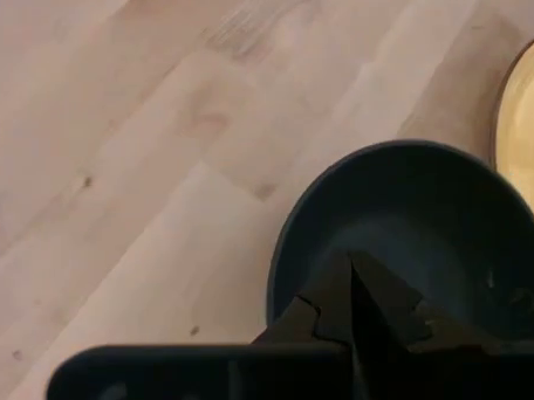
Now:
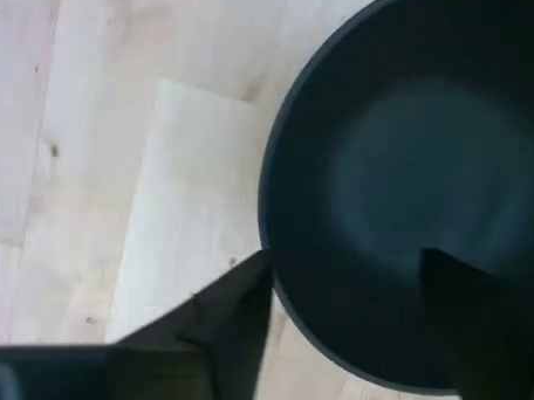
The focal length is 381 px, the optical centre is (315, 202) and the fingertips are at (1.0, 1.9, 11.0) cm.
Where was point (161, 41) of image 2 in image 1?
[210, 138]
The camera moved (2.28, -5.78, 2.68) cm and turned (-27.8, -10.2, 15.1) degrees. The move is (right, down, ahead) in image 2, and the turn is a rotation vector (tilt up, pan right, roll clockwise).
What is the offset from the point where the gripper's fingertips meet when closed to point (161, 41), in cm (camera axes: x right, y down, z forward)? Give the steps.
Match in image 1: (210, 138)
Lens distortion: small
With the camera's turn undone = (210, 138) rotated by (27.8, 10.2, -15.1) degrees = (224, -49)
Parallax in y = -49 - 41 = -90 px
Pixels from centre = -49 - 202 = -251 px
Depth = (focal length * move down - pixels from centre * move ahead) / parallax = (381 * (-5.78) - (-251) * 2.68) / (-90) = (-2202.18 - (-672.68)) / (-90) = -1529.5 / (-90) = 17.0 cm
Right of the camera: about -7.0 cm
Down from the camera: about -7.3 cm
Offset = (right, down, depth) - fingertips = (-7.0, -7.3, 17.0) - (1.0, 1.9, 11.0) = (-8.0, -9.2, 6.0) cm
Between the fingers? no
